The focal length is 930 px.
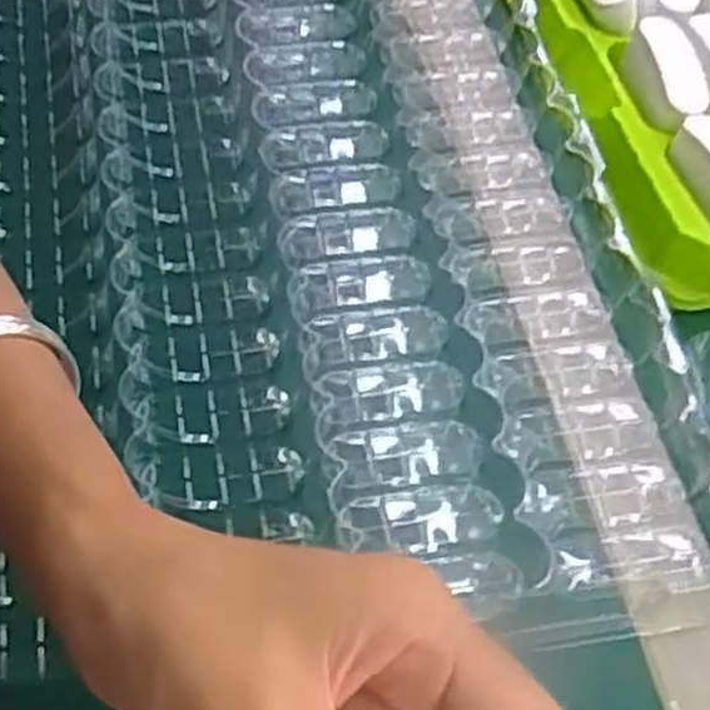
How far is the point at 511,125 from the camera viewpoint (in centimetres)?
52.1

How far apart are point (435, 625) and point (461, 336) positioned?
23.9 centimetres

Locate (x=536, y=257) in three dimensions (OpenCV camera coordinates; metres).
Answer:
(0.082, -0.042, 0.458)

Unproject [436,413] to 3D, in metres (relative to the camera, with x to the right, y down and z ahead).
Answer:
(0.034, 0.027, 0.406)

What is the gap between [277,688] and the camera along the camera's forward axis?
0.608ft

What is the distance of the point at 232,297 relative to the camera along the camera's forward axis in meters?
0.436

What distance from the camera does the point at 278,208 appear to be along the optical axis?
0.467m

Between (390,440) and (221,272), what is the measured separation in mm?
118

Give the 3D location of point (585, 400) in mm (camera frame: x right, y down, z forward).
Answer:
(97, 22, 410)

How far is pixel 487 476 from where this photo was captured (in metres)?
0.386

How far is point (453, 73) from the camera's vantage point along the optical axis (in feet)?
1.791

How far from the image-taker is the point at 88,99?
47.2cm

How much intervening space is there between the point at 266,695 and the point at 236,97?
38.8 centimetres

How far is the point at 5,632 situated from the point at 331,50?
0.363 meters

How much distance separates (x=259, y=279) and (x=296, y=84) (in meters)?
0.138

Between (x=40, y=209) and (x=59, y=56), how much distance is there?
4.49 inches

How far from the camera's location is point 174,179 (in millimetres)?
472

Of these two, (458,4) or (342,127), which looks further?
(458,4)

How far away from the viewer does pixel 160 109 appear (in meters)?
0.505
